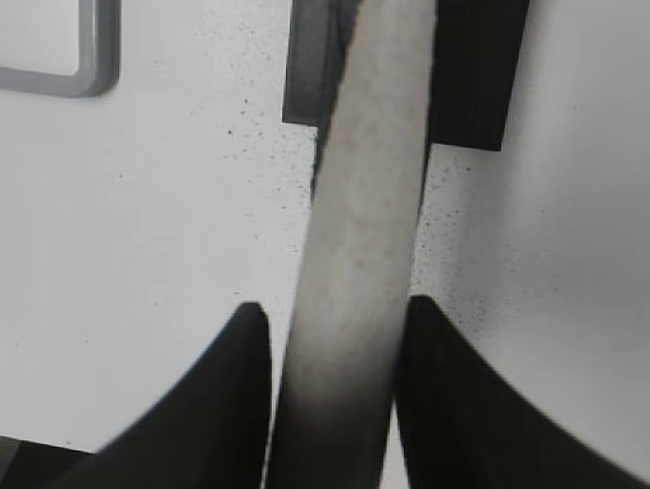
(1) Tell me the distance from the camera to point (398, 40).
a: 50mm
b: 89mm
c: 276mm
d: 156mm
Solution: b
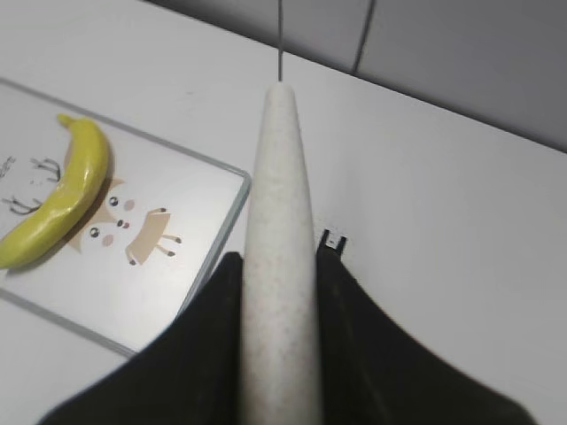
(2) Tell me the distance from the camera to point (42, 32).
a: 361mm
b: 865mm
c: 1340mm
d: 558mm
Solution: d
